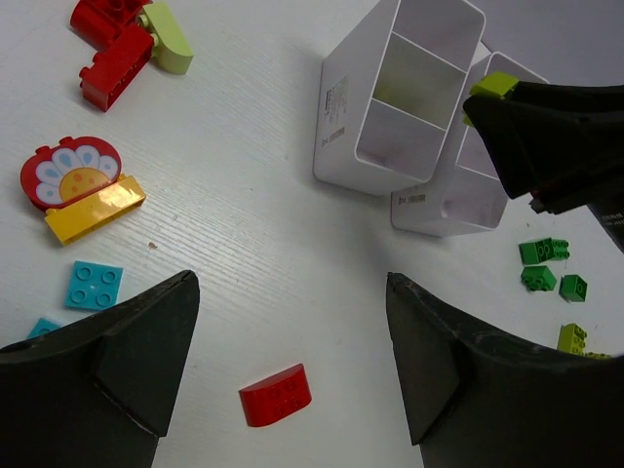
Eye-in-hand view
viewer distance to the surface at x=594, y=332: 0.628 m.
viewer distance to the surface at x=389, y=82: 0.376 m.
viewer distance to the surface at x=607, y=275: 0.677 m.
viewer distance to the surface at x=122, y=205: 0.272 m.
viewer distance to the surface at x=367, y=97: 0.323 m.
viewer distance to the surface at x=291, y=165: 0.382 m.
